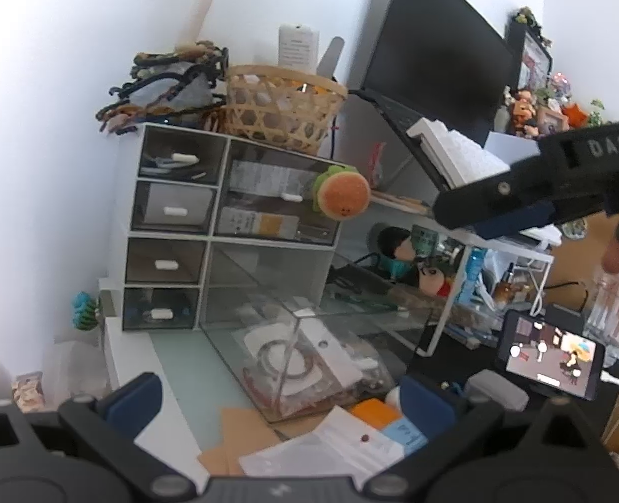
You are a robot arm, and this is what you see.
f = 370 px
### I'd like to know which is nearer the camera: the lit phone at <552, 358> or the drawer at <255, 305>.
drawer

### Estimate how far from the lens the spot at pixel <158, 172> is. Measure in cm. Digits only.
28

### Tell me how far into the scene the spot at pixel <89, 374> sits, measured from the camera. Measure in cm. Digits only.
36

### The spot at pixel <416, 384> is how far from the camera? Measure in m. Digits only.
0.11

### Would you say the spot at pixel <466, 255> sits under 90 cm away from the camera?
yes

